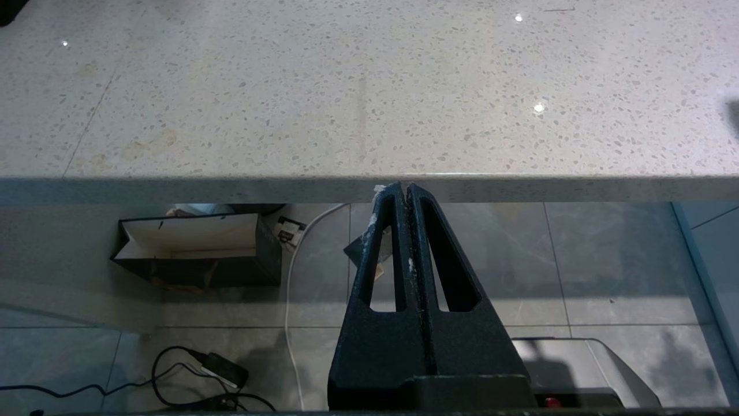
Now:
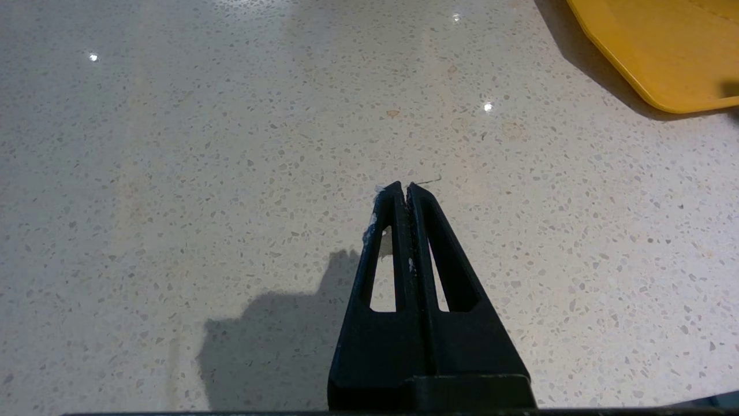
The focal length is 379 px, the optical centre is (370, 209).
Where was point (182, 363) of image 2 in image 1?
[369, 94]
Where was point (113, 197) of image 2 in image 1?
out of view
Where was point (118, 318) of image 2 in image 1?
[319, 61]
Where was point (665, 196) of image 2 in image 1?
out of view
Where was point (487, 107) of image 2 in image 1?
out of view
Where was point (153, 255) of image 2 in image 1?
[343, 27]
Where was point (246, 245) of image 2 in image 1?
[417, 30]
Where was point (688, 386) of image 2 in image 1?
out of view
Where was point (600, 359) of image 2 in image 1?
[706, 137]
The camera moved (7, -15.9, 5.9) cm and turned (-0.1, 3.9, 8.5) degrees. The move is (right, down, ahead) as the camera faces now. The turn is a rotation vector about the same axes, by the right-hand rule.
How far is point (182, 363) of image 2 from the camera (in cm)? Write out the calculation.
Same point in image 1: (369, 94)
Lens distortion: small
With the camera's turn undone = (369, 94) rotated by (0.1, -3.9, -8.5) degrees = (326, 96)
Disparity in y = 96 - 363 = -267 px
Pixels from centre = 96 - 209 = -113 px
Depth = (focal length × move down - pixels from centre × move ahead) / disparity = (379 × (-15.9) - (-113) × 5.9) / (-267) = (-6026.1 - (-666.7)) / (-267) = -5359.4 / (-267) = 20.1 cm
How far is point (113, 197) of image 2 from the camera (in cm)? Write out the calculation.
Same point in image 1: out of view, so can't triangulate
Estimated depth ≈ 23.9 cm
